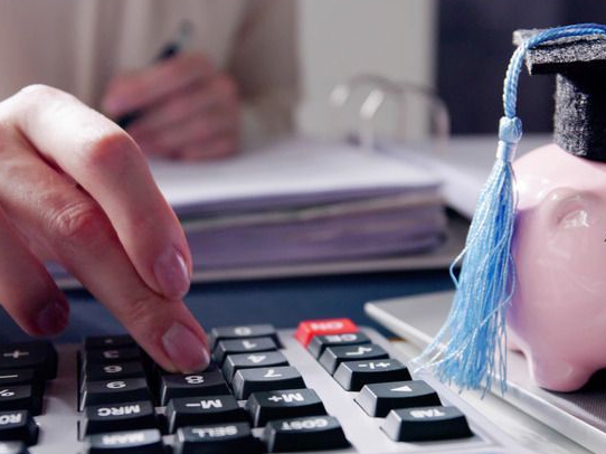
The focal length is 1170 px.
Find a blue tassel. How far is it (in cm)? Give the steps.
Location: (488, 257)
Endpoints: (458, 386), (545, 31)
Apparent size = √((545 − 458)² + (386 − 31)²) = 366 px
True size ≈ 9.0 cm
Depth = focal length × true size / apparent size = 1170 × 9.0 / 366 = 28.8 cm
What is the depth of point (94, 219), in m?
0.316
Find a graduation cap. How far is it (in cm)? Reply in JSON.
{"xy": [588, 128], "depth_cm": 28.2}
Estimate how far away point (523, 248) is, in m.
0.284
